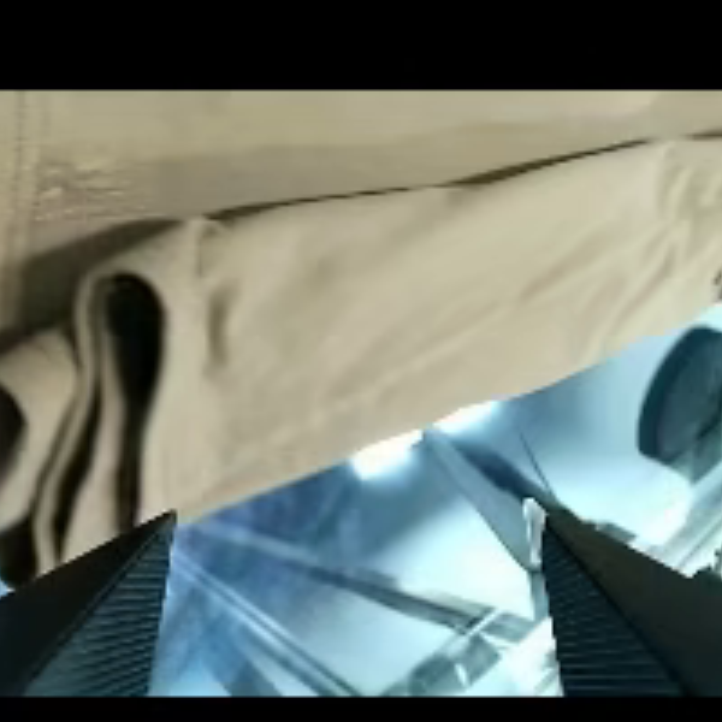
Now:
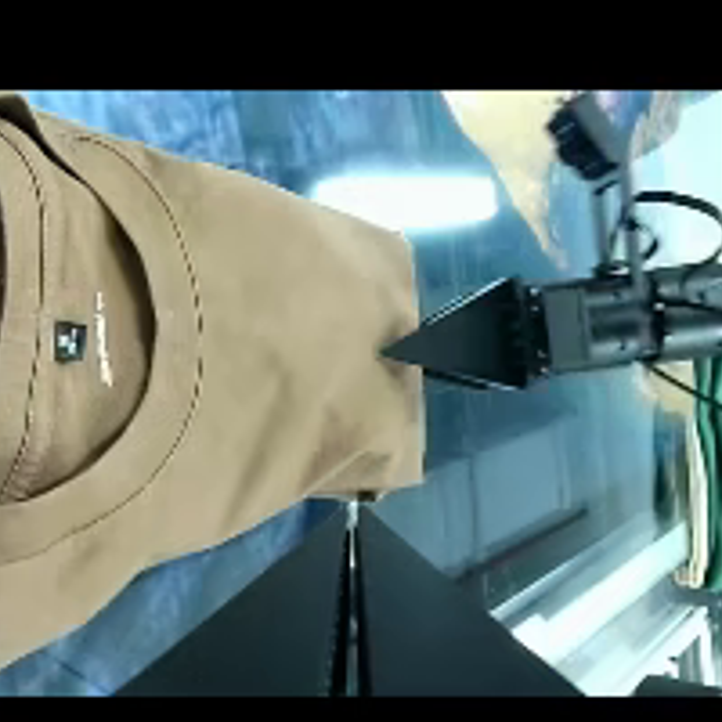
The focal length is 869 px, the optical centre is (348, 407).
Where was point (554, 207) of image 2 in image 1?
out of view
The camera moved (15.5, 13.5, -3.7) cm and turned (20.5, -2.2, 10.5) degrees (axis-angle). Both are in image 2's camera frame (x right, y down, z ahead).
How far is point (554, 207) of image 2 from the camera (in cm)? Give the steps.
Match in image 1: out of view, so can't triangulate
Depth by eye ≈ 68.3 cm
